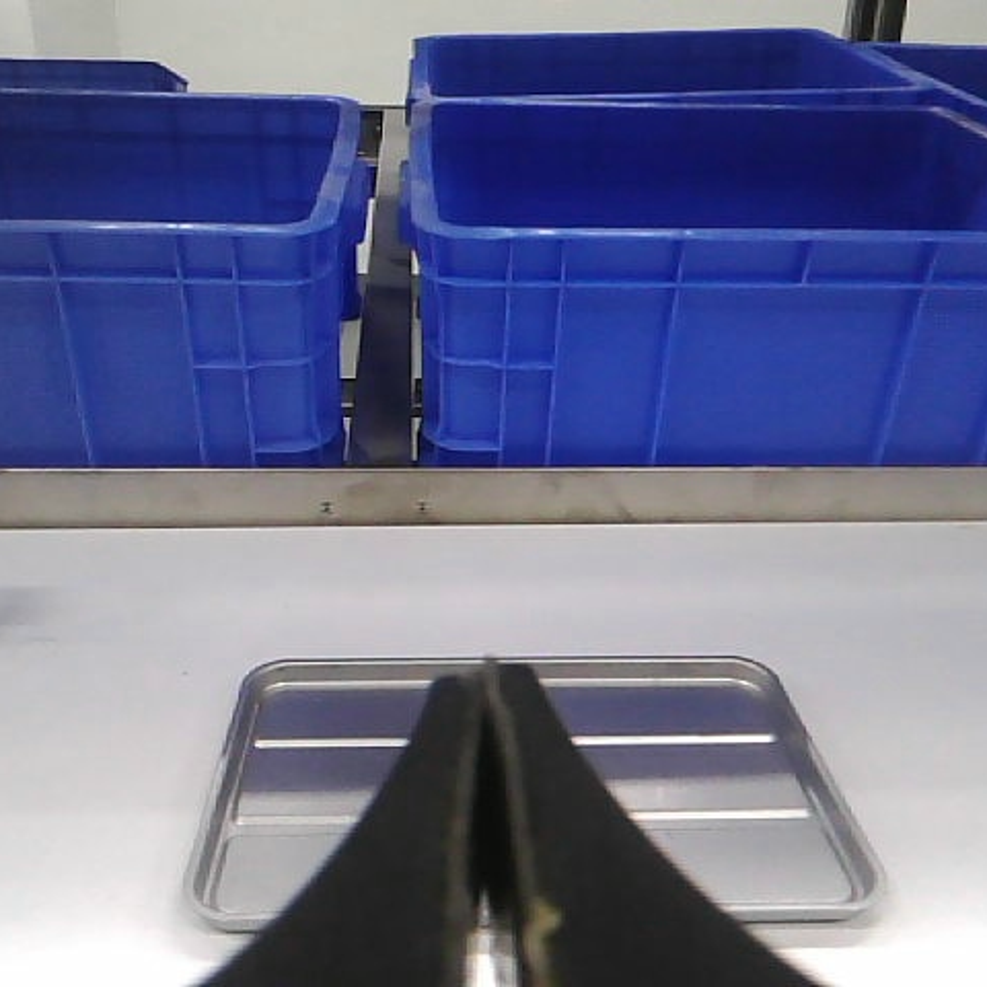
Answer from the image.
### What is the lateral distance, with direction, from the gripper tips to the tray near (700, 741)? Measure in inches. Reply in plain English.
The side-to-side move that centers the gripper on the tray near (700, 741) is 3.6 inches right.

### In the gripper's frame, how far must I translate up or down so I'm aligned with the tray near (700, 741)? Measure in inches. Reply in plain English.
The up/down offset of the tray near (700, 741) from the tool axis, in the end effector's frame, is 7.0 inches down.

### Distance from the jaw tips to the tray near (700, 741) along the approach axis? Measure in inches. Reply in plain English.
Counting only the direction the gripper points, the tray near (700, 741) is ahead of the jaw tips by 9.8 inches.

